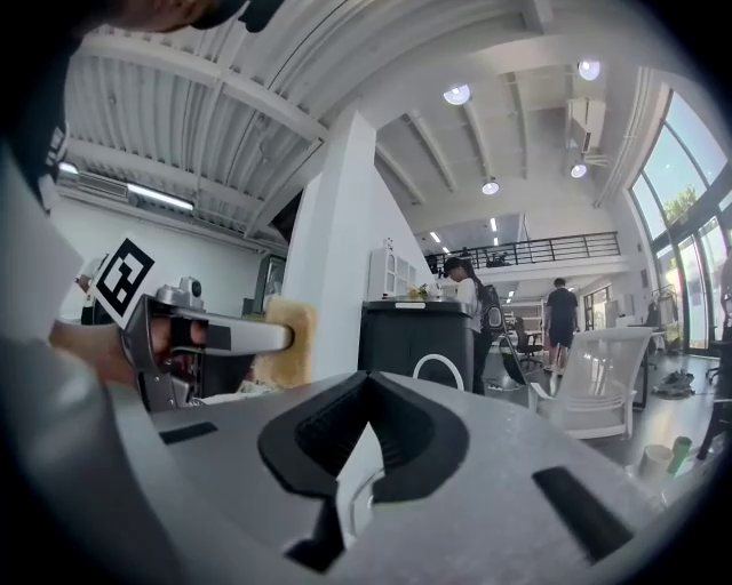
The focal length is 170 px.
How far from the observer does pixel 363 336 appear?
2.907 feet

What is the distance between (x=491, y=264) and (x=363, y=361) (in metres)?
6.346

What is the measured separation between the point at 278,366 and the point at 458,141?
6159 millimetres

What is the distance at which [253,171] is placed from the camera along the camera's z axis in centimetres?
176.4

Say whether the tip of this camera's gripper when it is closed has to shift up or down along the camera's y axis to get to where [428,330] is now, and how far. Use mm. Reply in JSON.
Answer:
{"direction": "down", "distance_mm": 147}

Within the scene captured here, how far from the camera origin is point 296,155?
5.232 ft

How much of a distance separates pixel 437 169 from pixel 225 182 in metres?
5.767

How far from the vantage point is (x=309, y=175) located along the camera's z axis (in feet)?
5.386

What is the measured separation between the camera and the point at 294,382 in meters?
0.145

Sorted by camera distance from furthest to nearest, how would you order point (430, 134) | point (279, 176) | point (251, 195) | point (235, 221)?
point (430, 134)
point (235, 221)
point (251, 195)
point (279, 176)

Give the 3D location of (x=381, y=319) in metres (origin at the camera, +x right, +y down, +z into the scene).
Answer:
(0.054, 0.168, 0.839)

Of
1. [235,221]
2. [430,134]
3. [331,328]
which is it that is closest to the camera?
[331,328]

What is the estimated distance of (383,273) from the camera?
7.370ft

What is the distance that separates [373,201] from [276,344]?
276.9 centimetres

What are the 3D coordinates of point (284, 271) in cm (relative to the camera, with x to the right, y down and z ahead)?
(-126.3, -20.8, 235.2)

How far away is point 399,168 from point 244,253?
5.136 meters

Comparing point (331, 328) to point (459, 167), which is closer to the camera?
point (331, 328)

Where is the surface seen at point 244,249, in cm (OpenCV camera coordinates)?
(-275.2, -78.3, 321.1)

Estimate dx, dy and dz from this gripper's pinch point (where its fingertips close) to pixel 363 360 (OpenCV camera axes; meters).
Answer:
(-0.032, 0.337, 0.743)

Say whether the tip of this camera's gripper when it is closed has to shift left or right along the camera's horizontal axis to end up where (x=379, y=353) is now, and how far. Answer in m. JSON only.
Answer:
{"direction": "right", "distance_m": 0.049}

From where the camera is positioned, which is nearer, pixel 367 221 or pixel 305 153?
pixel 367 221

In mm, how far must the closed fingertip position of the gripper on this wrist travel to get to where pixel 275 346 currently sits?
83

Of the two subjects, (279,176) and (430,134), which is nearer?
(279,176)

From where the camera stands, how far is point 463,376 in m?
0.640

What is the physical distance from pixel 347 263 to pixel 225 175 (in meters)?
2.562

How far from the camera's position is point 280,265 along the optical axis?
232.1 centimetres

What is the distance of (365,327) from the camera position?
34.87 inches
